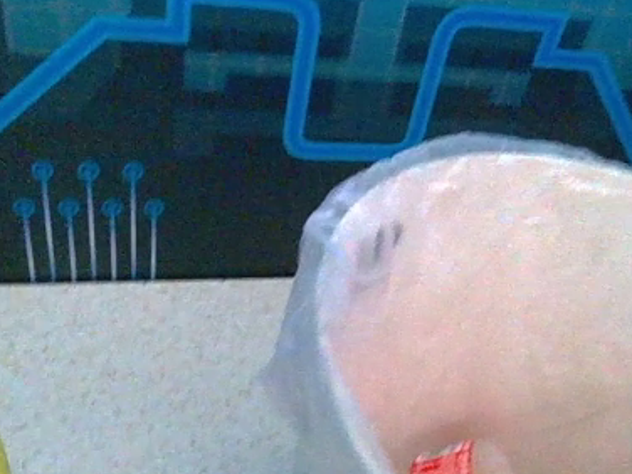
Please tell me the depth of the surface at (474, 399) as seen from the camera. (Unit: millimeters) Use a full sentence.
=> By my estimate, the surface at (474, 399) is 429mm from the camera.
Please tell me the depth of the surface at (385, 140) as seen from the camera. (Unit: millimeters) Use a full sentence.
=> By my estimate, the surface at (385, 140) is 601mm from the camera.
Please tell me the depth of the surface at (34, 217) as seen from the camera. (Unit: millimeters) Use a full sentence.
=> By my estimate, the surface at (34, 217) is 575mm from the camera.
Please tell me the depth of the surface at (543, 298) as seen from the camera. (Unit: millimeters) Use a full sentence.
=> By my estimate, the surface at (543, 298) is 394mm from the camera.
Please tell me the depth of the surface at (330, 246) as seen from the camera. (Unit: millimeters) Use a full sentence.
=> By my estimate, the surface at (330, 246) is 254mm from the camera.
